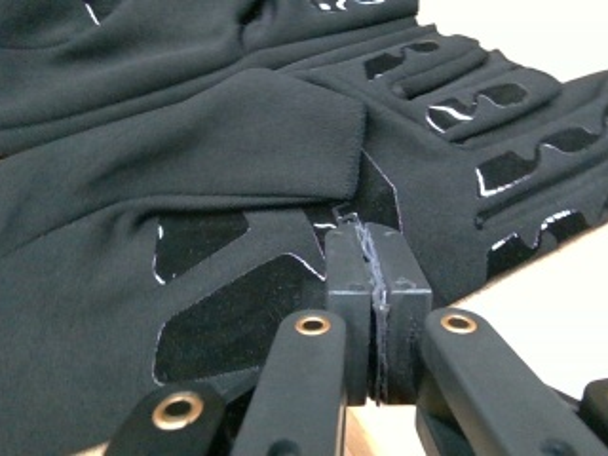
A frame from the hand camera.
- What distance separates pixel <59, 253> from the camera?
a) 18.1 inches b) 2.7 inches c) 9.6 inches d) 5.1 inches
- d)
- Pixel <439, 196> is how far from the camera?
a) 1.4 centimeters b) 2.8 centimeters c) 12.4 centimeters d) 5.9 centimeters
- c)
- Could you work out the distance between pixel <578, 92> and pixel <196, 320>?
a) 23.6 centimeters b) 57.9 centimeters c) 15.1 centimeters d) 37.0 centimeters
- c)
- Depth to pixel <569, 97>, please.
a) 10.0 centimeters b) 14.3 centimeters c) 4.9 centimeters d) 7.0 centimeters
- b)
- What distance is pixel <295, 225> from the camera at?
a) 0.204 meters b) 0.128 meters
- b)
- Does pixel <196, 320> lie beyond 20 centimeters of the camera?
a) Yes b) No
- b)
